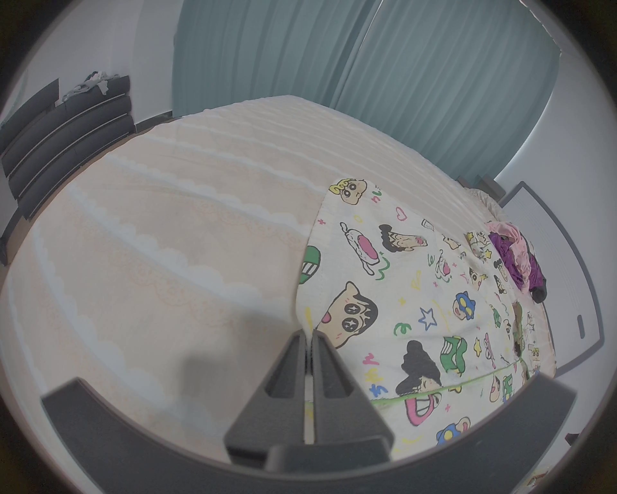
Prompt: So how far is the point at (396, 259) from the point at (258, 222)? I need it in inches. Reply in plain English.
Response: The 3D distance between the point at (396, 259) and the point at (258, 222) comes to 5.3 inches.

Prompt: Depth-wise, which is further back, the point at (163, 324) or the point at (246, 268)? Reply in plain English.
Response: In terms of distance to the camera, between the point at (163, 324) and the point at (246, 268) the larger belongs to the point at (246, 268).

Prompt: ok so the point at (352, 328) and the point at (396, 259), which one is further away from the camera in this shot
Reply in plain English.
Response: Between the point at (352, 328) and the point at (396, 259), the more distant from the lens is the point at (396, 259).

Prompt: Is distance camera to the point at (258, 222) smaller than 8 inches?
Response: Yes.

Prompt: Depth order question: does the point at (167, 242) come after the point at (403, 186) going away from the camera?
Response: No.

